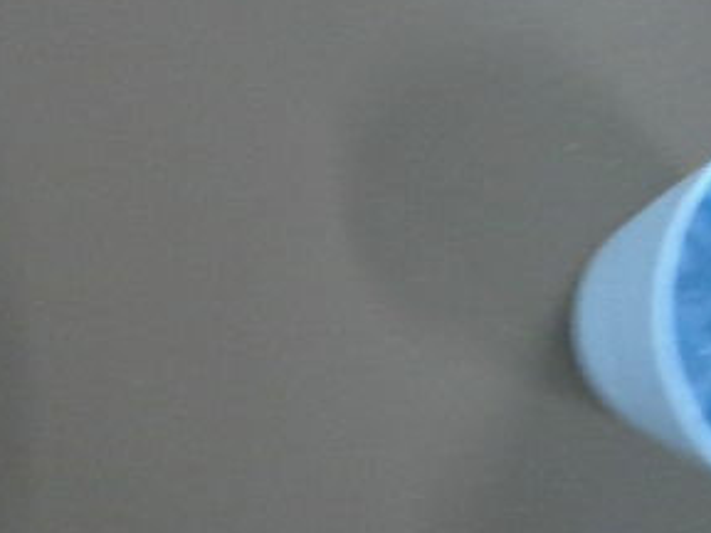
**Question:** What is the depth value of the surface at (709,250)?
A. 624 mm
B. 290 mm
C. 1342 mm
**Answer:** B. 290 mm

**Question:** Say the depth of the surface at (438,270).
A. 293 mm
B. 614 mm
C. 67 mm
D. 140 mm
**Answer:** A. 293 mm

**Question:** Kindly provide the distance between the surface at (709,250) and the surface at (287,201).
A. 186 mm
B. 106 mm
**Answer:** B. 106 mm

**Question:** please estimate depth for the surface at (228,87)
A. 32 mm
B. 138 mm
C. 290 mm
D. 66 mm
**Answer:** C. 290 mm

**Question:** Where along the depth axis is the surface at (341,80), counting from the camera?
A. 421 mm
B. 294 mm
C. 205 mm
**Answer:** B. 294 mm

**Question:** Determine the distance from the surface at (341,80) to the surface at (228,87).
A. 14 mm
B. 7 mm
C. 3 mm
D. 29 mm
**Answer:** D. 29 mm

